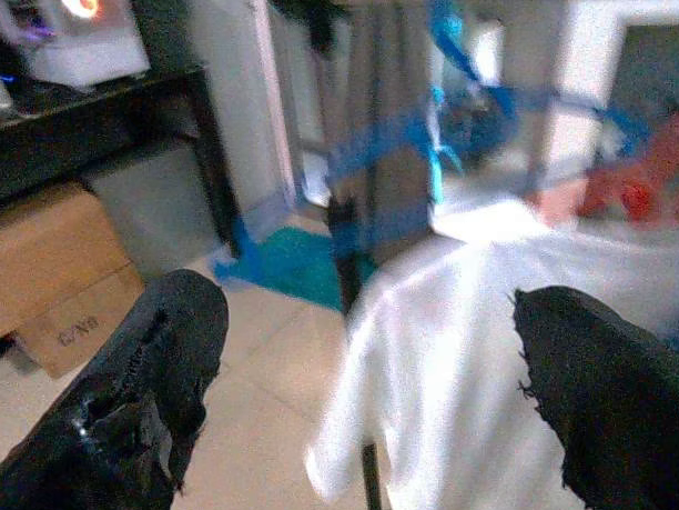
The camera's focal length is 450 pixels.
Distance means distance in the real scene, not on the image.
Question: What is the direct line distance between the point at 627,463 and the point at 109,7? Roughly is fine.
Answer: 136 cm

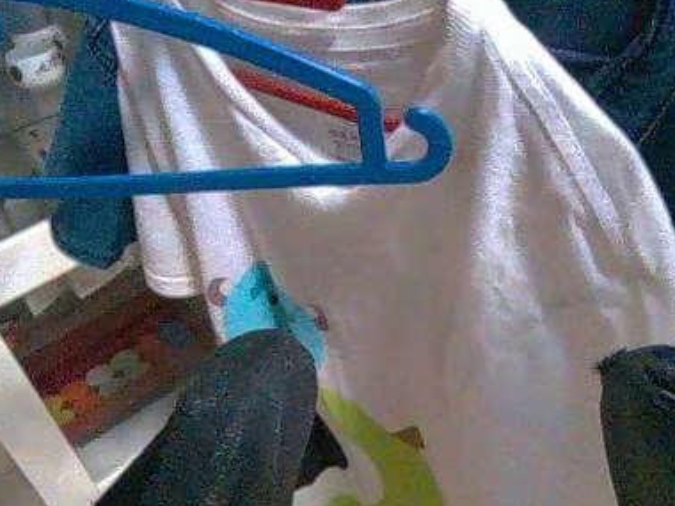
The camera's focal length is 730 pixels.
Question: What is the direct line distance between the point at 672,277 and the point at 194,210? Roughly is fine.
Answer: 30 cm

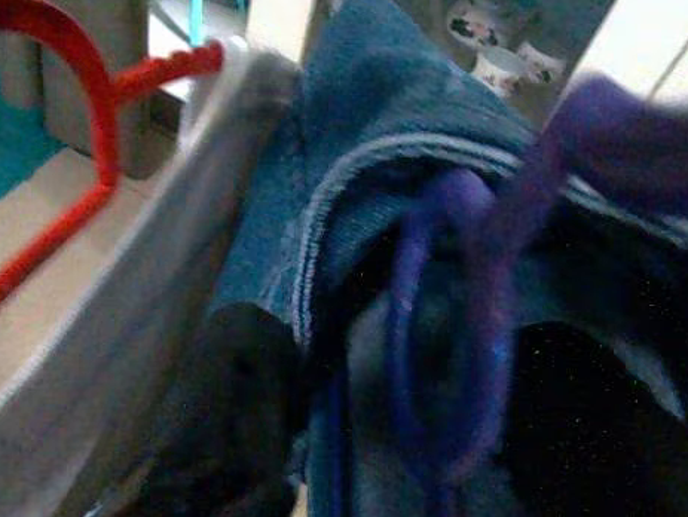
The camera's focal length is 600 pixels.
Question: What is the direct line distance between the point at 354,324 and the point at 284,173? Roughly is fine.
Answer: 6 cm

